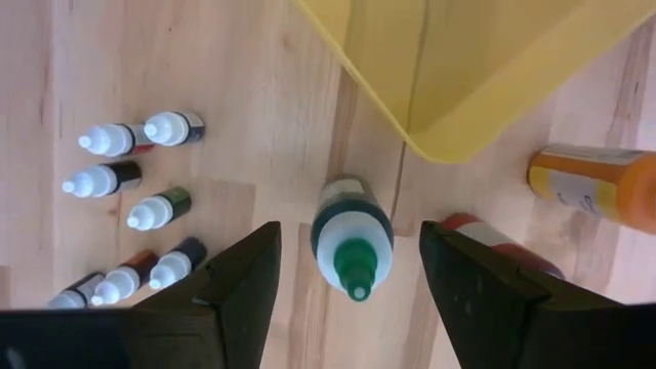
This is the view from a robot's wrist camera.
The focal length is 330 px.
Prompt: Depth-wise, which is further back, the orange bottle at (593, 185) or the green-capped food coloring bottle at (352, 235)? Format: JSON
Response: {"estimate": "orange bottle"}

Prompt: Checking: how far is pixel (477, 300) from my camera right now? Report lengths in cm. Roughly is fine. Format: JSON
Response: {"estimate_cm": 8}

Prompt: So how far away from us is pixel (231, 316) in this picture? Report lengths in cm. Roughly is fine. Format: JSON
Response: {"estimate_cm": 6}

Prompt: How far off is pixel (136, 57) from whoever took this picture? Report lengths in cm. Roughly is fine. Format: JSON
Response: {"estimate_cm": 20}

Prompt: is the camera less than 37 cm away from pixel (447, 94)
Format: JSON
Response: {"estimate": true}

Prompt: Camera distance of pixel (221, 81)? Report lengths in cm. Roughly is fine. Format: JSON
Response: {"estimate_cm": 20}

